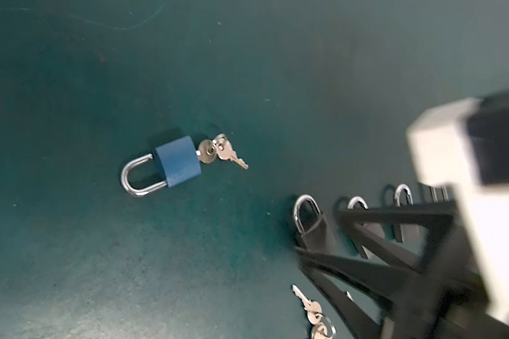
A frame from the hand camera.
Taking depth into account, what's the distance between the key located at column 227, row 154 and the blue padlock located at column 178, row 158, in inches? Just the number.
1.6
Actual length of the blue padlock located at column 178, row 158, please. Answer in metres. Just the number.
0.049
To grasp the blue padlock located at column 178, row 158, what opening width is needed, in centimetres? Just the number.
2.2
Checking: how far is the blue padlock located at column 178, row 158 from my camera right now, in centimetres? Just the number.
20.0
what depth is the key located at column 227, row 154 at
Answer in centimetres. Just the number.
22.6
